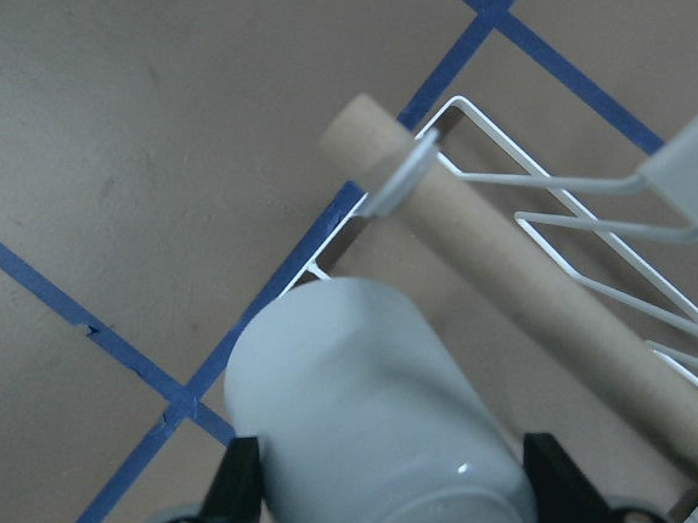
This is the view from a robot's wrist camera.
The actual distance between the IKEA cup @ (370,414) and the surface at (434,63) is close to 19.1 cm.
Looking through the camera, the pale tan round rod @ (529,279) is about 9.9 cm away.
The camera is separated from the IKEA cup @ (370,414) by 13.7 cm.
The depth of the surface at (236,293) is 27.5 cm.
